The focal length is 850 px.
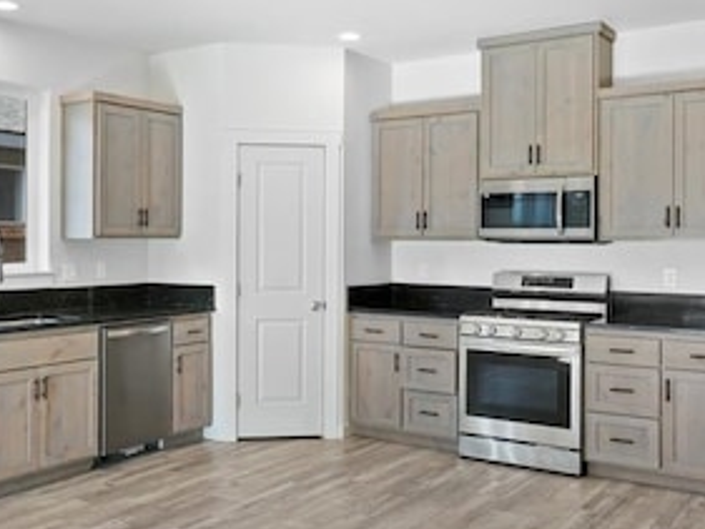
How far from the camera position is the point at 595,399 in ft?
17.5

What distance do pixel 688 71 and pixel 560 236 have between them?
132 cm

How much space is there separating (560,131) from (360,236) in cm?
165

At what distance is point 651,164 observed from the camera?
210 inches

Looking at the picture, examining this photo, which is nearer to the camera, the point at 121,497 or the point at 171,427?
the point at 121,497

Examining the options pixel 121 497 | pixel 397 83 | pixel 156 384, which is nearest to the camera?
pixel 121 497

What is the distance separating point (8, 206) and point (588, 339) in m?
3.75

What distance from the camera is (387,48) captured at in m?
6.18

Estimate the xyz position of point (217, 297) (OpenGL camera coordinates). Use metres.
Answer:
(-0.97, -0.23, -5.98)

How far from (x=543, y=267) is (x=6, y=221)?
3.69 meters

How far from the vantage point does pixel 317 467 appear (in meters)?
5.38

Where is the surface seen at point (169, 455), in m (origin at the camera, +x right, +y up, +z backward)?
(-1.20, -1.24, -5.55)

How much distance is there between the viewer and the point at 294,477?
5142 mm

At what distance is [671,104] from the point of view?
525cm

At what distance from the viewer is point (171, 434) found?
5669 mm

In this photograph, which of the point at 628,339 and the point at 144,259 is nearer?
the point at 628,339

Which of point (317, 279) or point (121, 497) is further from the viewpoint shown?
point (317, 279)

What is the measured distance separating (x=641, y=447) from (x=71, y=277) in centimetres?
372

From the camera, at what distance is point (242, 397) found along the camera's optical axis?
5997mm

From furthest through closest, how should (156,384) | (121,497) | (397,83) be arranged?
1. (397,83)
2. (156,384)
3. (121,497)

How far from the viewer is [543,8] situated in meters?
5.16

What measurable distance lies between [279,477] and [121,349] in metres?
1.25

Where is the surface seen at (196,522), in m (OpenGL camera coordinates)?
(-0.79, -1.28, -4.29)
